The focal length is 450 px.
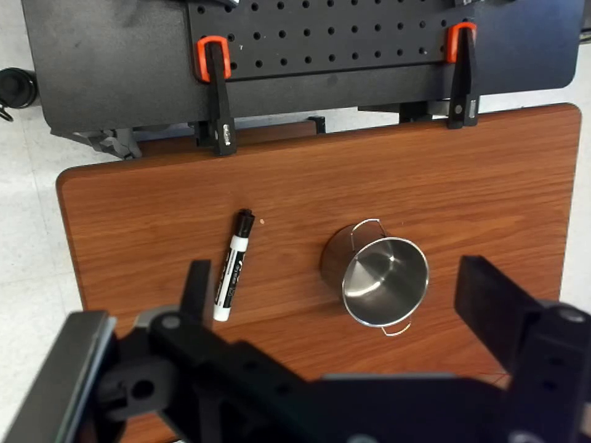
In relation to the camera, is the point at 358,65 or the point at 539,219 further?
the point at 539,219

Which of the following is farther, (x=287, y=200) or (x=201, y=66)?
(x=287, y=200)

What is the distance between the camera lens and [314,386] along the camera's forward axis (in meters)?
0.086

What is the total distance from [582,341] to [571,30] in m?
0.551

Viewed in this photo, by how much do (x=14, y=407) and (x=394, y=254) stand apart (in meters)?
1.259

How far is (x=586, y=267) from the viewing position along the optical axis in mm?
1774

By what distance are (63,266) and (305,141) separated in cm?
97.1

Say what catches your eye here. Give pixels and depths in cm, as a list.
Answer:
- cup (385, 281): 54.1 cm

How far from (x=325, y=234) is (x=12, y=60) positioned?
3.085 feet

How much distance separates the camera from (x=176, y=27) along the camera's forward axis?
41.8 centimetres

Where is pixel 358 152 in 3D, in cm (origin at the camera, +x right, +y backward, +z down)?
(6.6, -48.7, -7.4)

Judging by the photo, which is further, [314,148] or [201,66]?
[314,148]

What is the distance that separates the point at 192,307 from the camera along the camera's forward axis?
0.122 meters

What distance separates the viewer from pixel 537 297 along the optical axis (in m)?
0.630

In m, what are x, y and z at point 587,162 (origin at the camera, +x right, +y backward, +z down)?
(0.994, -1.632, -0.203)

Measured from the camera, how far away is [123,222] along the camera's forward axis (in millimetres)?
431

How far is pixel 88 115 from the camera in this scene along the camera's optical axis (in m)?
0.416

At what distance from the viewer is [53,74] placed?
398 millimetres
